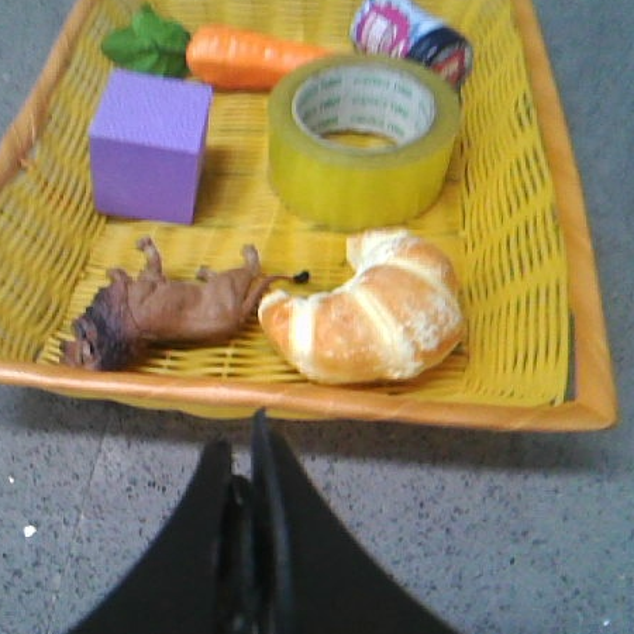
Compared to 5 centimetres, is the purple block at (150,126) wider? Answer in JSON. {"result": true}
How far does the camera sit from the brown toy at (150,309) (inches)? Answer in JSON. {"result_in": 13.1}
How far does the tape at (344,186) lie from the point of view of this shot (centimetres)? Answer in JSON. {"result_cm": 38.1}
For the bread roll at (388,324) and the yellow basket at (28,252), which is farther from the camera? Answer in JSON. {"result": "yellow basket"}
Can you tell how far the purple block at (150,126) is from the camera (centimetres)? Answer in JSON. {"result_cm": 37.7}
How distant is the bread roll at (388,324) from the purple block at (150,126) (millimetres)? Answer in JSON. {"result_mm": 171}
